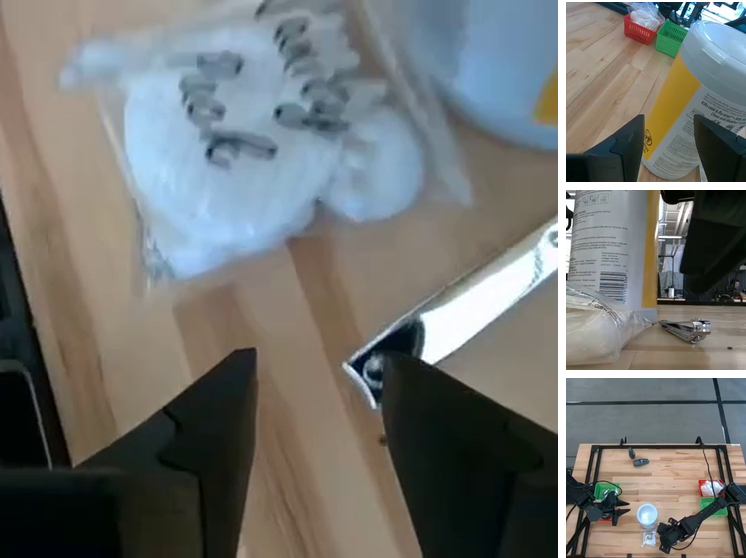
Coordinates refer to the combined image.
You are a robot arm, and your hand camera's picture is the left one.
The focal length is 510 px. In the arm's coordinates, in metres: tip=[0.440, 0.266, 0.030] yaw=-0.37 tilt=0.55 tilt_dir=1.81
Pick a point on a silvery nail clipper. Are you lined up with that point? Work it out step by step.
Silvery nail clipper: pixel (491, 292)
Going straight down, the gripper lands at: (351, 356)
Error right in the image ~ 0.037 m
Error up in the image ~ 0.018 m
Image right, in the arm's axes = (cos(yaw), sin(yaw)) = (cos(-0.37), sin(-0.37)) = (0.932, -0.362)
Image up, in the arm's axes = (-sin(yaw), cos(yaw)) = (0.362, 0.932)
Move = error right * image right + error up * image up = 0.037 * (0.932, -0.362) + 0.018 * (0.362, 0.932) = (0.041, 0.003) m
Target = tip + move = (0.440, 0.266) + (0.041, 0.003) = (0.481, 0.269) m
Length of the move = sqrt(0.041**2 + 0.003**2) = 0.041 m
Lined up (within 0.02 m)? 0.041 >= 0.02, so no
